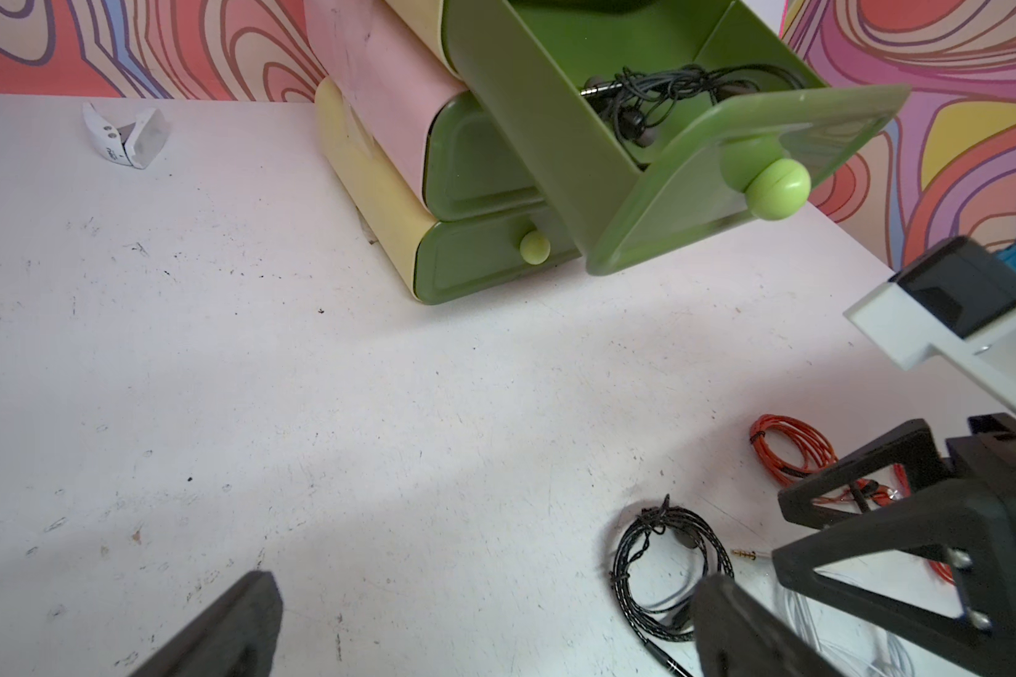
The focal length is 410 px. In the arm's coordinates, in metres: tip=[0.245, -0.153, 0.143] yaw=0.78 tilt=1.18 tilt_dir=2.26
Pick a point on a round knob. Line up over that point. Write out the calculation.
Round knob: at (779, 191)
Spot straight below the gripper: (434, 666)
Offset right in the picture ≈ 0.112 m
Offset up in the picture ≈ 0.139 m
Picture right, in the arm's axes = (cos(yaw), sin(yaw)) = (cos(0.78), sin(0.78)) = (0.711, 0.703)
Picture up, in the arm's axes = (-sin(yaw), cos(yaw)) = (-0.703, 0.711)
Move = offset right × picture right + offset up × picture up = 0.112 × (0.711, 0.703) + 0.139 × (-0.703, 0.711) = (-0.018, 0.178) m
New position = tip + move = (0.245, -0.153) + (-0.018, 0.178) = (0.227, 0.025) m
Length of the move = √((-0.018)² + 0.178²) = 0.179 m
Lined up already (within 0.02 m)? 0.179 ≥ 0.02, so no
